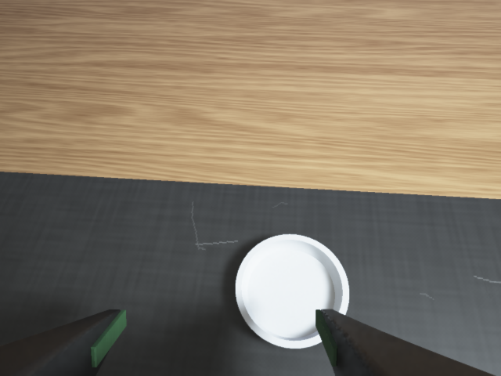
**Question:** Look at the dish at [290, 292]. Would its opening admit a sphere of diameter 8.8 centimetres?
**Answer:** Nope

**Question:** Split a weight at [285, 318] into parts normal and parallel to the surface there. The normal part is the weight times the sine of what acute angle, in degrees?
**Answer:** Around 90 deg

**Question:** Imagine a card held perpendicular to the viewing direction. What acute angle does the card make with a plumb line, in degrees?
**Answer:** Around 58 deg

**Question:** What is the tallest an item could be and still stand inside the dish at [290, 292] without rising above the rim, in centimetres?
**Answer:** Around 0.9 centimetres

